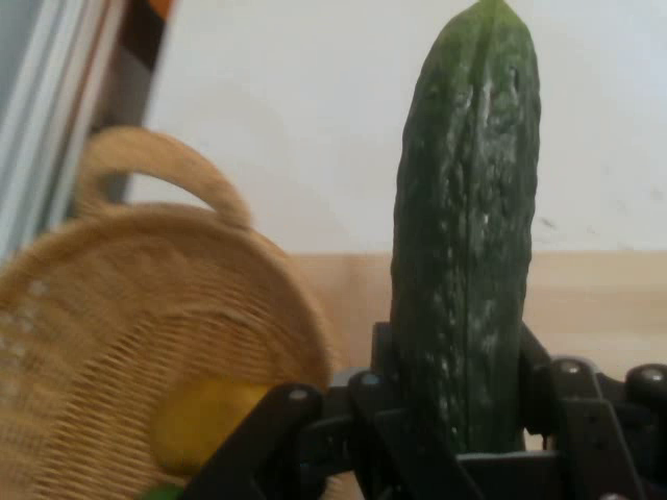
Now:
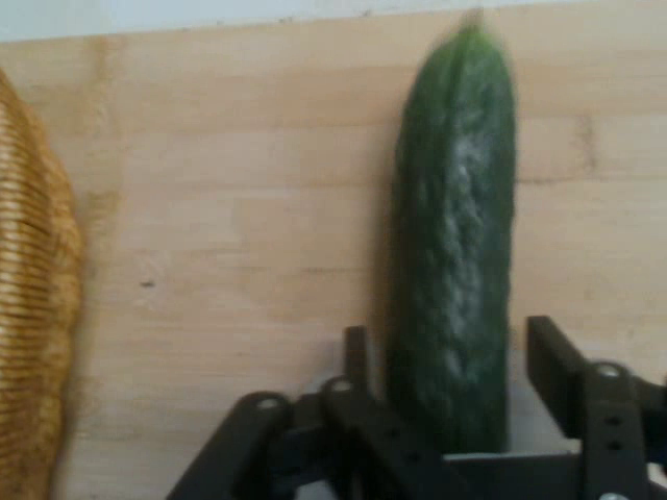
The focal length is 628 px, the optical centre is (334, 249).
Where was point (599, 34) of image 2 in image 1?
out of view
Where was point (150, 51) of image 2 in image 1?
hidden
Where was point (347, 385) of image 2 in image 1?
on the gripper
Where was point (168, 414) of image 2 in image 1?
out of view
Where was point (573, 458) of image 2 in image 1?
on the gripper
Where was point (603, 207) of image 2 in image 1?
out of view
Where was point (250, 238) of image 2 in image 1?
hidden
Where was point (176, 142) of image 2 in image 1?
hidden
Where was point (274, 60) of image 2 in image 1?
hidden
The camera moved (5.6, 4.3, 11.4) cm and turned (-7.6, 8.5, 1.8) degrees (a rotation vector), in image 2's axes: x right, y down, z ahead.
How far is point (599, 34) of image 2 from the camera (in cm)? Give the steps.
Same point in image 1: out of view, so can't triangulate
Depth by eye ≈ 21.8 cm
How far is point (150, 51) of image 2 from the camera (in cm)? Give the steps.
Same point in image 1: hidden, so can't triangulate
Depth by eye ≈ 25.0 cm
